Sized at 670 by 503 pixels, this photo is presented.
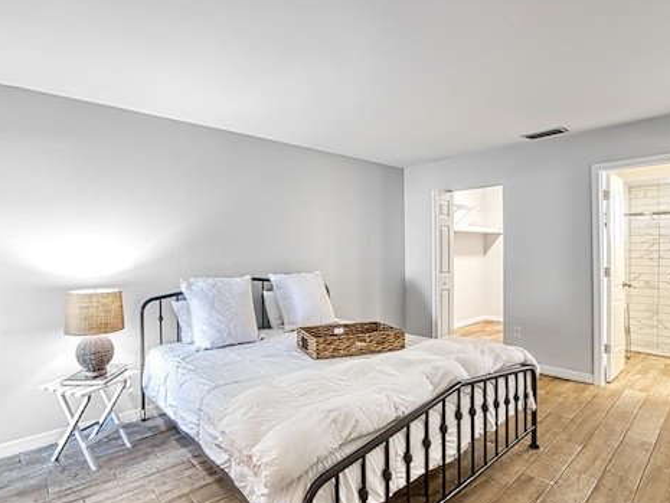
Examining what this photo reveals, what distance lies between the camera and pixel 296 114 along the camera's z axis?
10.8 ft

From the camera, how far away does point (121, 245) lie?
3016mm

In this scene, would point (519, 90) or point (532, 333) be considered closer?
point (519, 90)

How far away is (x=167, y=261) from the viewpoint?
329 centimetres

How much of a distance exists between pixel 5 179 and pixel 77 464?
6.64 feet

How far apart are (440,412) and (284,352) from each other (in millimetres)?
1191

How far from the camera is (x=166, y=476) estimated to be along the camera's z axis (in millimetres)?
2304

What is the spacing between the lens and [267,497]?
148 cm

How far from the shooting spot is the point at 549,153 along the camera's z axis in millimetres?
4318

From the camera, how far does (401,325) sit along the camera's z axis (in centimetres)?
560

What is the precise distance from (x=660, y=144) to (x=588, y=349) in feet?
6.69

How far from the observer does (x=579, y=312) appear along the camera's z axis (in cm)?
414

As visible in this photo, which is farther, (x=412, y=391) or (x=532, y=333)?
(x=532, y=333)

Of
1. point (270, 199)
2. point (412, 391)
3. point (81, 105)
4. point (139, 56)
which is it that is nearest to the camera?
point (412, 391)

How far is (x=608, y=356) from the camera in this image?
13.6 ft

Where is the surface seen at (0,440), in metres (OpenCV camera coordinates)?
(-2.33, 1.31, 2.45)

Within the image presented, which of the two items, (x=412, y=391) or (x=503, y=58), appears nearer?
(x=412, y=391)

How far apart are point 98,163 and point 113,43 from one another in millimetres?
1163

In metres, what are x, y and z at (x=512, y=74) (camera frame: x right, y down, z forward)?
(1.17, -1.19, 2.65)

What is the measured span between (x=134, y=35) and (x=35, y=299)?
6.50ft

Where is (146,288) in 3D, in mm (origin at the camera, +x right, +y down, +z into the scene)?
(-1638, 323, 3145)

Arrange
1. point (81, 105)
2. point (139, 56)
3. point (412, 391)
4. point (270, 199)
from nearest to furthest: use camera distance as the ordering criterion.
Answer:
point (412, 391) < point (139, 56) < point (81, 105) < point (270, 199)

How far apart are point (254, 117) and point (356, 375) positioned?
2.39 metres
